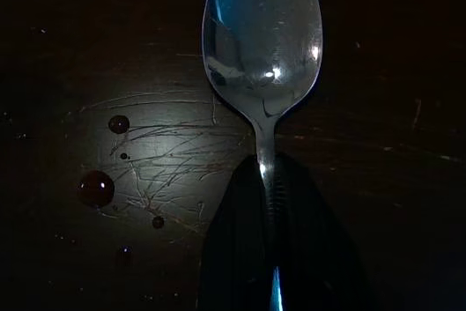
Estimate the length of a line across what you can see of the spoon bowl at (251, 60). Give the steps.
Physical size: about 3.6 cm
Endpoints: (203, 60), (321, 60)
Size in the image = 321 - 203 = 118 px
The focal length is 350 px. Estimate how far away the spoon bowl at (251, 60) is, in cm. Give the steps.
Distance from the camera = focal length * physical size / size in the image = 350 * 3.6 / 118 = 10.7 cm
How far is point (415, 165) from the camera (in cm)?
11.4
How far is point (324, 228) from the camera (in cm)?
7.4
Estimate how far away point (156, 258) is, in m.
0.12
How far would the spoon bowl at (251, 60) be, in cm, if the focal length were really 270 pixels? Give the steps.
Distance from the camera = focal length * physical size / size in the image = 270 * 3.6 / 118 = 8.2 cm
